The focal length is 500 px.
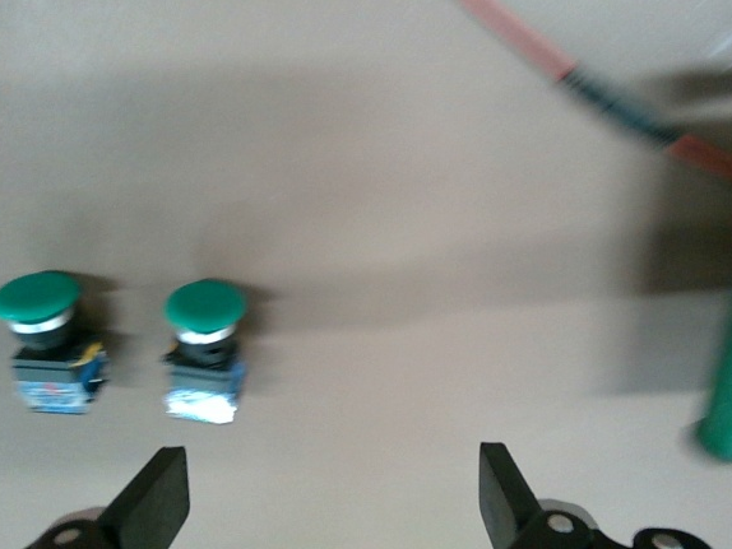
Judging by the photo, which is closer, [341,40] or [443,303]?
[341,40]

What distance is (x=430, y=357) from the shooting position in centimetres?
29.3

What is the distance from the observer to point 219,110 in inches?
8.90

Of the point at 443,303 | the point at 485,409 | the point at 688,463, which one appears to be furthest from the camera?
the point at 688,463

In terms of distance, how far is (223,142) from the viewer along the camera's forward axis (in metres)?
0.233

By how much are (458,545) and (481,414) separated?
138 millimetres

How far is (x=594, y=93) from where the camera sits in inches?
8.48

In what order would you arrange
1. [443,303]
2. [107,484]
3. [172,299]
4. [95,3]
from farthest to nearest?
[107,484] → [443,303] → [172,299] → [95,3]

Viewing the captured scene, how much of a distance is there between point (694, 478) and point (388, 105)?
1.078ft

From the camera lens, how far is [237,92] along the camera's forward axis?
222 millimetres

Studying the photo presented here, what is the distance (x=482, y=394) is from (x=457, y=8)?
21.4cm

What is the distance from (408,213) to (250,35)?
0.108 metres

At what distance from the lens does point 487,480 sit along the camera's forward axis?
0.455 feet

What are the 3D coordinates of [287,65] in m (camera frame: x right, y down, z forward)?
(-0.034, -0.092, 0.216)

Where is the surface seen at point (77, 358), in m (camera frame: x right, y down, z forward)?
(-0.158, 0.046, 0.269)

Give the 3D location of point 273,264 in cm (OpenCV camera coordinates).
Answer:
(-4.9, -0.5, 26.5)

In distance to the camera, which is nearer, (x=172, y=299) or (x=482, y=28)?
(x=482, y=28)

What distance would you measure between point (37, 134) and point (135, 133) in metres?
0.048

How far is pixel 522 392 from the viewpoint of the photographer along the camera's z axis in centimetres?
30.4

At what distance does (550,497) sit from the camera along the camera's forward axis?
35.2 centimetres

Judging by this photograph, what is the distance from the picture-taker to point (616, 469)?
0.336 metres

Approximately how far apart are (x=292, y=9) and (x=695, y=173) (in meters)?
0.201
